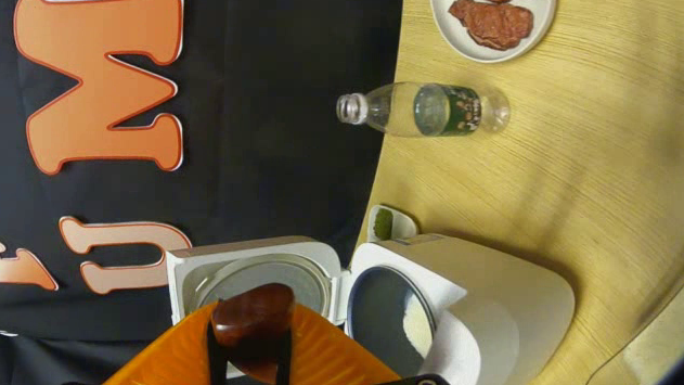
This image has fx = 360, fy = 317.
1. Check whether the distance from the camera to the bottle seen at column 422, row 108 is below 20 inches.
yep
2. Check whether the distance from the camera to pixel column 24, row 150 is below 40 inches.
yep
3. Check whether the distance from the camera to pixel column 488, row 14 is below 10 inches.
nope
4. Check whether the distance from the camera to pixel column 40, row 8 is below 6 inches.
nope
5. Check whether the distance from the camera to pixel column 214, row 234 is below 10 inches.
nope
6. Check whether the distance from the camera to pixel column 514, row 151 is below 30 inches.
yep
